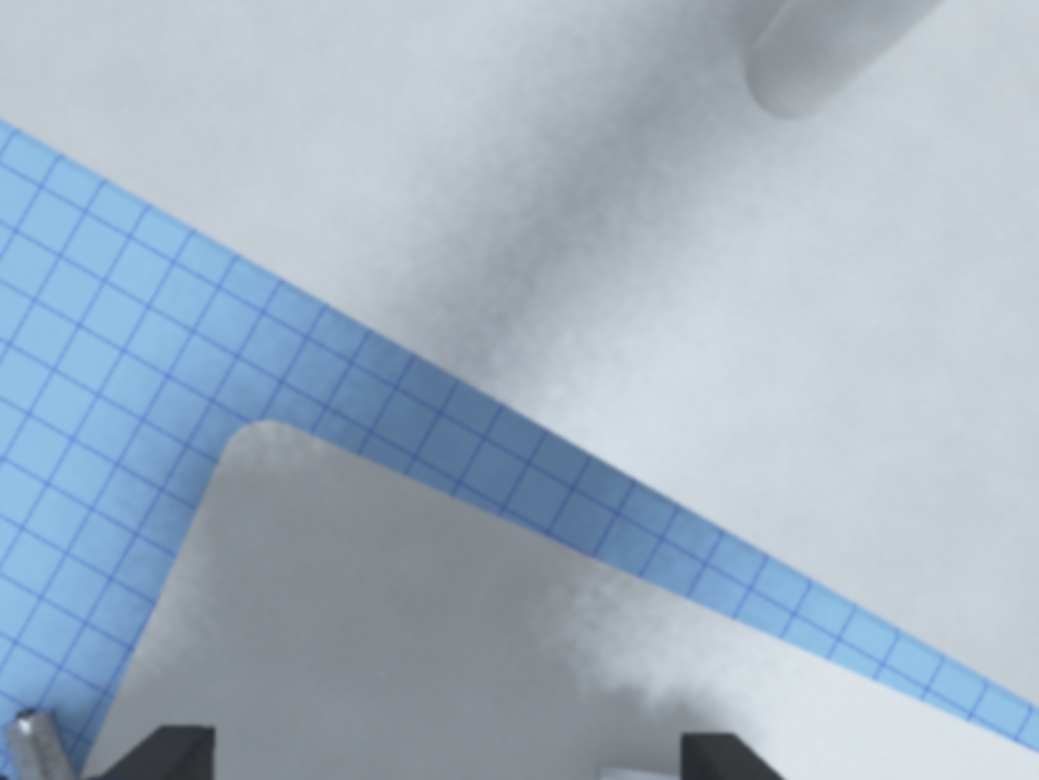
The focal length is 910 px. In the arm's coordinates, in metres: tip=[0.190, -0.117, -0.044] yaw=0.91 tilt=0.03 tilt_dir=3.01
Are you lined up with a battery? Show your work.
Battery: at (38, 751)
Where the gripper would land: (452, 689)
Gap right in the picture ≈ -0.084 m
Gap up in the picture ≈ -0.011 m
Picture right, in the arm's axes = (cos(yaw), sin(yaw)) = (cos(0.91), sin(0.91)) = (0.614, 0.790)
Picture up, in the arm's axes = (-sin(yaw), cos(yaw)) = (-0.790, 0.614)
Move = gap right × picture right + gap up × picture up = -0.084 × (0.614, 0.790) + (-0.011) × (-0.790, 0.614) = (-0.043, -0.073) m
Target = tip + move = (0.190, -0.117) + (-0.043, -0.073) = (0.147, -0.190) m
Length of the move = √((-0.043)² + (-0.073)²) = 0.085 m
Lined up (within 0.02 m)? 0.085 ≥ 0.02, so no
